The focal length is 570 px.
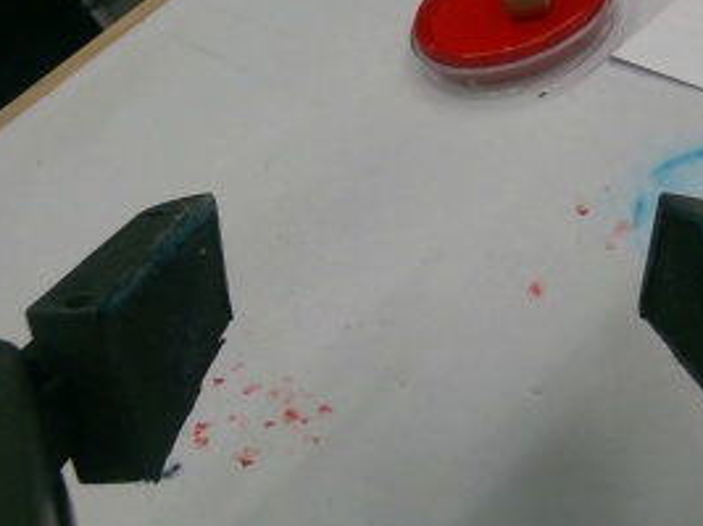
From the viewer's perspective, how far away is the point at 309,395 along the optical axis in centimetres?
16.5

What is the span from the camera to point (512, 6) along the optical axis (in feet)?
0.662

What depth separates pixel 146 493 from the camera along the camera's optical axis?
16.9cm

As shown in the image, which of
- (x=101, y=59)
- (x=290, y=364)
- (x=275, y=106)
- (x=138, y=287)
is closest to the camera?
(x=138, y=287)

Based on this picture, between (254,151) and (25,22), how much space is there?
1.557 m

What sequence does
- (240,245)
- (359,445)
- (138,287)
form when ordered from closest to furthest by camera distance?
1. (138,287)
2. (359,445)
3. (240,245)

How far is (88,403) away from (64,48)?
1.743 m

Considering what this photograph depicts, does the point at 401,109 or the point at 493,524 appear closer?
the point at 493,524

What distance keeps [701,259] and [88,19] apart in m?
1.743

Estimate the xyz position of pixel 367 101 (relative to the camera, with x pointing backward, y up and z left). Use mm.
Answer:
(-239, 67, -7)

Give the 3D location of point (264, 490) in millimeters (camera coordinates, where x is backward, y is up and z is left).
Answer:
(-153, -60, 22)

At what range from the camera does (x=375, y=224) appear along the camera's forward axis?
0.194m

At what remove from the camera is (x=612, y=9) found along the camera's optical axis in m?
0.199

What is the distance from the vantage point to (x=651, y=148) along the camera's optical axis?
0.536ft

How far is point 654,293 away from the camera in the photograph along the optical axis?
100 millimetres

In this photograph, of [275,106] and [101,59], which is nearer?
[275,106]

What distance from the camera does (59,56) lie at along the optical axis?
156.5 centimetres

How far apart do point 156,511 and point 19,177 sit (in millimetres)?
242

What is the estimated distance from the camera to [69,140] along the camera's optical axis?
33.6 centimetres

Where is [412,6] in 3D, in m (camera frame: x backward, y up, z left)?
(-0.270, 0.122, -0.029)

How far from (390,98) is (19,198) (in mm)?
211

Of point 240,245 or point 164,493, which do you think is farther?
point 240,245

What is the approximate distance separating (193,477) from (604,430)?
0.112 m
